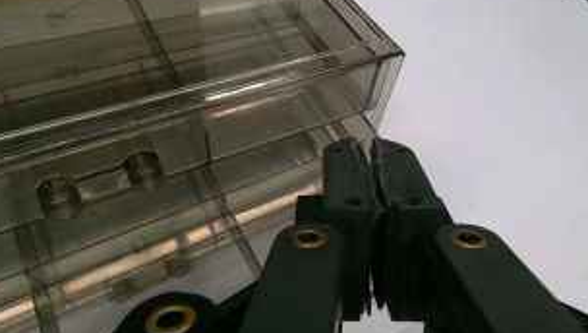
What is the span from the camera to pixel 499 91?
1.024ft

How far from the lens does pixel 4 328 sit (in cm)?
18.9

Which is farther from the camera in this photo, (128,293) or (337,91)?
(128,293)

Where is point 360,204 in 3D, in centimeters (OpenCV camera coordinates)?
(1.3, 0.8, 8.3)

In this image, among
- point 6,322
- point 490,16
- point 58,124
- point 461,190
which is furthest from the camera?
point 490,16

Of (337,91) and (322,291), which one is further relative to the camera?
(337,91)

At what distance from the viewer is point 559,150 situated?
28.2 cm

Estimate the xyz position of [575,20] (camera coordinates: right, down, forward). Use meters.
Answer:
(0.279, -0.146, 0.391)

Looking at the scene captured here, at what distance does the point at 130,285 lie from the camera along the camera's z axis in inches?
7.93

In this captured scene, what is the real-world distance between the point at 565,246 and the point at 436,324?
210 mm

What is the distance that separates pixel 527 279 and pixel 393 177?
0.117ft

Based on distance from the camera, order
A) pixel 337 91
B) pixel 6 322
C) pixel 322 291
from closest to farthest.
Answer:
1. pixel 322 291
2. pixel 337 91
3. pixel 6 322

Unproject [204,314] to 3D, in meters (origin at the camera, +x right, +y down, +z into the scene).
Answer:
(-0.013, 0.022, 0.063)

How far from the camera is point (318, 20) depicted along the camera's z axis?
0.631ft

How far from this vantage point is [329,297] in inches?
2.40

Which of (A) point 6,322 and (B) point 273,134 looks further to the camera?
(A) point 6,322

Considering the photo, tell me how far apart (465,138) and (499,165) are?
0.029 metres

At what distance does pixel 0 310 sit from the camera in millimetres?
192

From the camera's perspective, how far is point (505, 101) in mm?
307

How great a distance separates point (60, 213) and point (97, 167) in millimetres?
17

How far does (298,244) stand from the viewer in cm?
7.4

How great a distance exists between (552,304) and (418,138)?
22.9 cm
